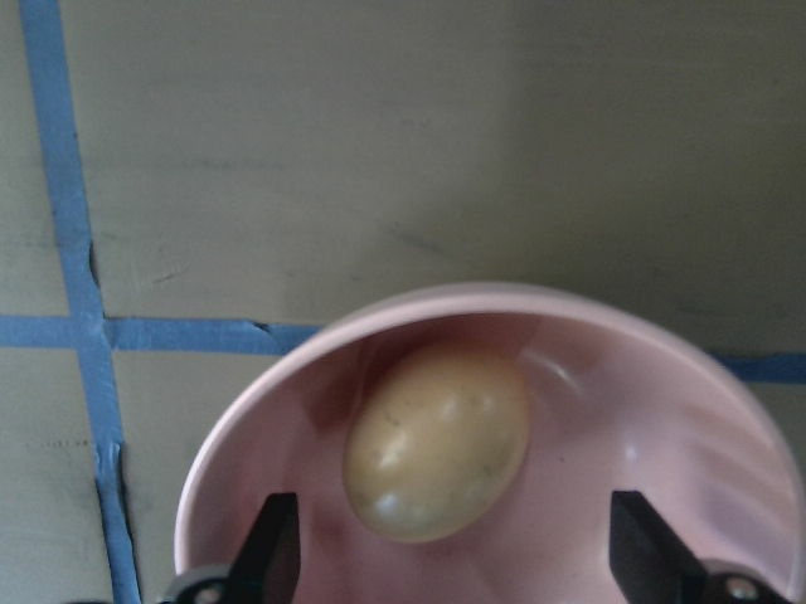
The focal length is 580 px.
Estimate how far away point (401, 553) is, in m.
0.17
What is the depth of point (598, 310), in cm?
10.9
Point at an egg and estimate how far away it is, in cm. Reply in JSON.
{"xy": [437, 437], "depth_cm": 13.8}
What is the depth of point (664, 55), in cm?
14.0
